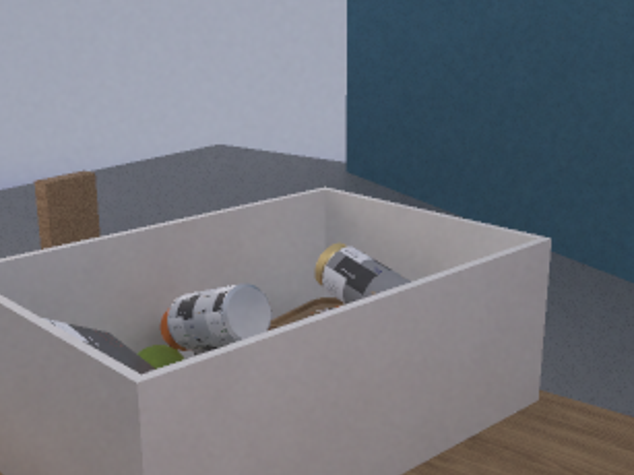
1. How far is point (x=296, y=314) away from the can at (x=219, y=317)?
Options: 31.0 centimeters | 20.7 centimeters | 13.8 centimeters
31.0 centimeters
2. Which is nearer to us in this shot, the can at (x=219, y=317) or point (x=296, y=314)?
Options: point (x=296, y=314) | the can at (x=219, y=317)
the can at (x=219, y=317)
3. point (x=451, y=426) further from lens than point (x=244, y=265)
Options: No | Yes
No
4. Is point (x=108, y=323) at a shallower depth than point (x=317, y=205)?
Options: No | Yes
Yes
